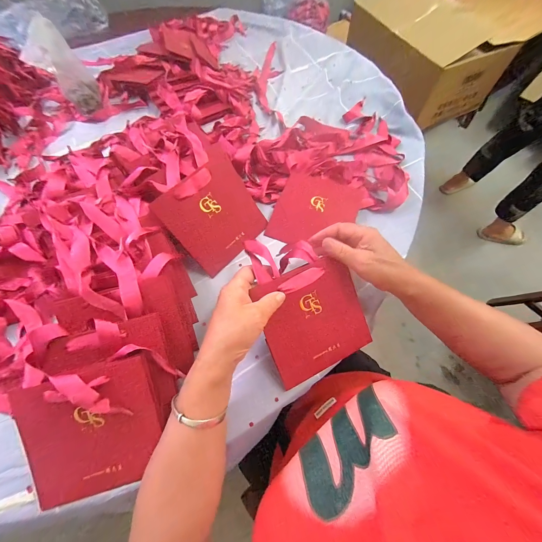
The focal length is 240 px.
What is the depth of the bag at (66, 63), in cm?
54.6
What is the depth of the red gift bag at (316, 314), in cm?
32.7
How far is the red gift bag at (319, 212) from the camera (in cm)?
42.0
